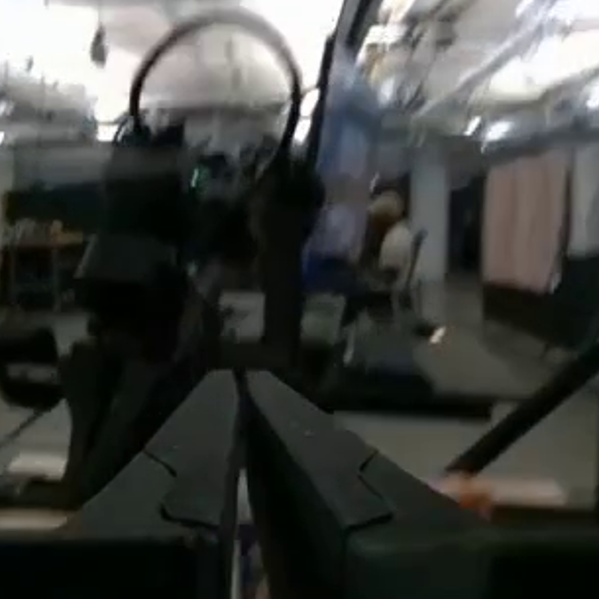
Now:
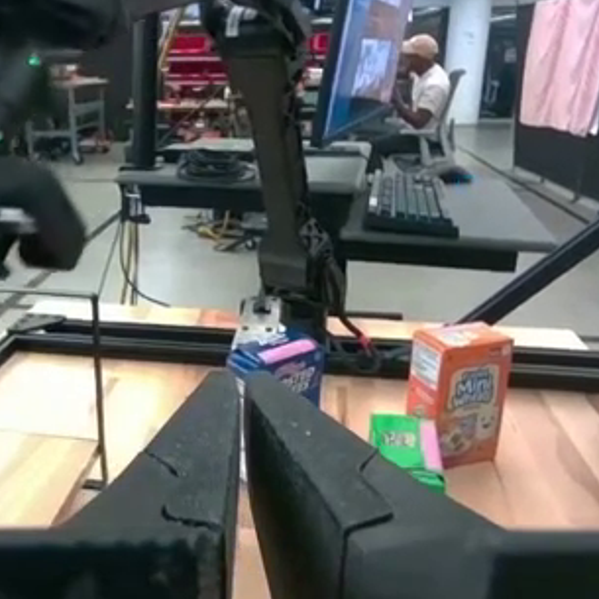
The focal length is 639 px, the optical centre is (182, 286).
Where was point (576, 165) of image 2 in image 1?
[544, 317]
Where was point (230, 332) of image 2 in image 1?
hidden
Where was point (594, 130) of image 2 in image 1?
[551, 289]
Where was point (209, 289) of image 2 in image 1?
hidden
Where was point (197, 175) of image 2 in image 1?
hidden
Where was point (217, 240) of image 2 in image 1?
hidden
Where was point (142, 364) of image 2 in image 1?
hidden
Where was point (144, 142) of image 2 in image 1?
hidden
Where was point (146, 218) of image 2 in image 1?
hidden
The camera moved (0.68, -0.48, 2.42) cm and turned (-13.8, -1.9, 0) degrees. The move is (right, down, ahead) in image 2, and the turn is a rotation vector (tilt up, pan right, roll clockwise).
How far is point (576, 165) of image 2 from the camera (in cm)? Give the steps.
In image 1: (544, 317)
Lens distortion: small
Without the rotation = (544, 317) rotated by (13.8, 1.9, 0) degrees = (579, 161)
Disparity in y = 161 − 165 = -4 px, too small to triangulate
Depth by eye ≈ 466.4 cm
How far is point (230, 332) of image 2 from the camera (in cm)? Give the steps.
In image 1: hidden, so can't triangulate
Depth by eye ≈ 82.2 cm
